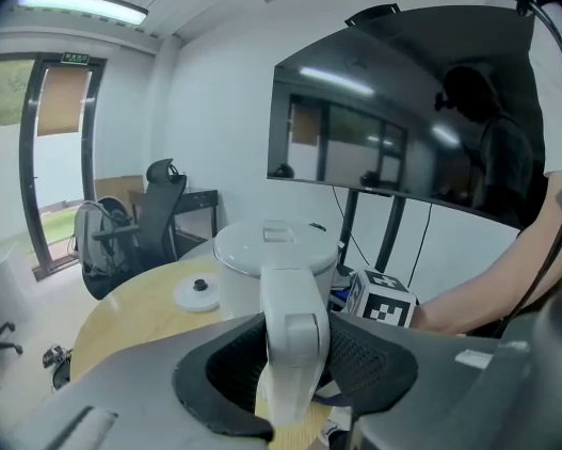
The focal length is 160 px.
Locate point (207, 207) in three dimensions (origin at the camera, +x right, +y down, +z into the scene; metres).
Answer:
(-0.636, -0.153, 1.328)

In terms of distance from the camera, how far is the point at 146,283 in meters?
0.383

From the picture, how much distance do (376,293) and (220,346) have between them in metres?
0.157

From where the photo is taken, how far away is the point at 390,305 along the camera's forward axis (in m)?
0.139

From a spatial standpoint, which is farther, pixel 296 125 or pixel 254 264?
pixel 296 125

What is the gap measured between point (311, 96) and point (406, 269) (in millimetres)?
1156

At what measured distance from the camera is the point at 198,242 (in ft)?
4.710

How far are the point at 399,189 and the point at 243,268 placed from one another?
519mm

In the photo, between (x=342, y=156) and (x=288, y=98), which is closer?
(x=342, y=156)

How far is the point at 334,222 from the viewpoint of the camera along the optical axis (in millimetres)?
1047

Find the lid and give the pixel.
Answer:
(268,245)

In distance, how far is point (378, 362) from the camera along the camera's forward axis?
49 mm

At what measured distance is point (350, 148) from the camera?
0.524 metres

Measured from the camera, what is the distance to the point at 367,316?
142 mm

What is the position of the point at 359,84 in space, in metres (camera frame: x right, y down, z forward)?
(0.273, -0.502, 0.428)

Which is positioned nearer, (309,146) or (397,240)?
(309,146)

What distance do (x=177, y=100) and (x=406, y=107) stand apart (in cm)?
211.4

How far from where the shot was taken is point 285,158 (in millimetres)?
786
